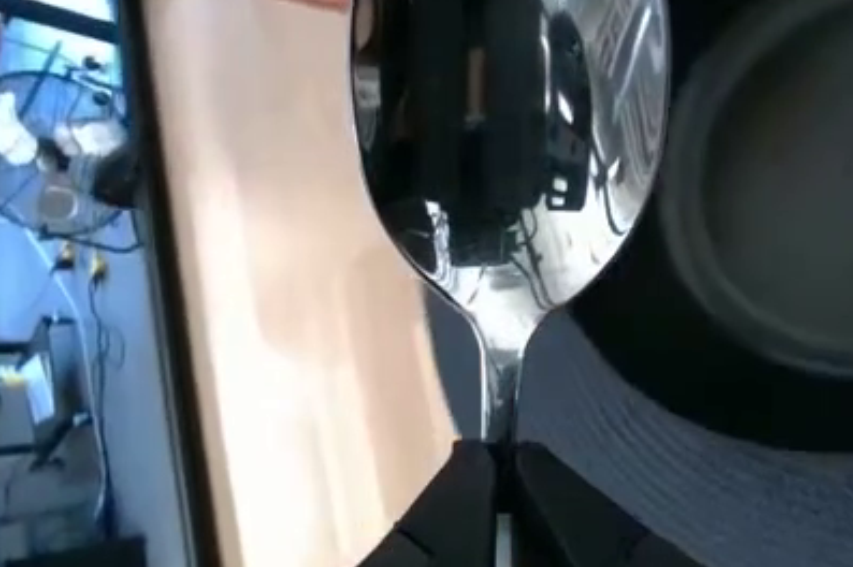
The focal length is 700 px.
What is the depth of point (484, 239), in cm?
11.4
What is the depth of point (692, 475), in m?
0.25
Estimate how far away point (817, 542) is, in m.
0.22
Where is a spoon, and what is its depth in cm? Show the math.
Location: (505, 56)
Endpoints: (377, 208), (641, 208)
Span in the image = 641 - 377 = 264 px
True span ~ 4.3 cm
Distance = focal length * true span / span in the image = 700 * 4.3 / 264 = 11.4 cm
